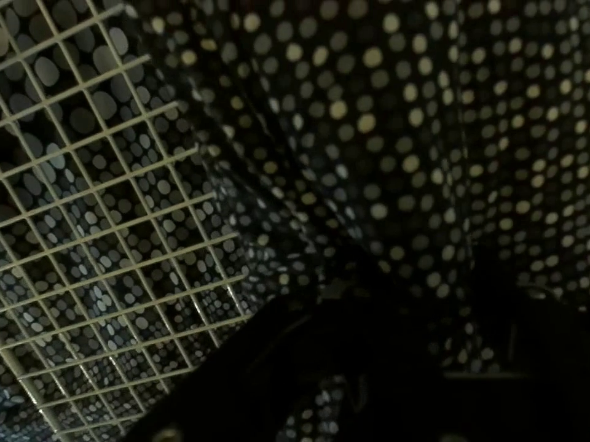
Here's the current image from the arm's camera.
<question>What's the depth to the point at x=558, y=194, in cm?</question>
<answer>The point at x=558, y=194 sits about 14.9 cm away.</answer>
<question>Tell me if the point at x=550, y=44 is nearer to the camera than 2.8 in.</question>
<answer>Nope</answer>
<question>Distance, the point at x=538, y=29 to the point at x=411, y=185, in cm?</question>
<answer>Estimated: 7.0 cm.</answer>
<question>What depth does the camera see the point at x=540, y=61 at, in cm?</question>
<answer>Roughly 13.5 cm.</answer>
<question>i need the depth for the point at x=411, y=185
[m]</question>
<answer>It's 0.112 m away.</answer>
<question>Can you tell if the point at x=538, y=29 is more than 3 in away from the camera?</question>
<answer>Yep</answer>
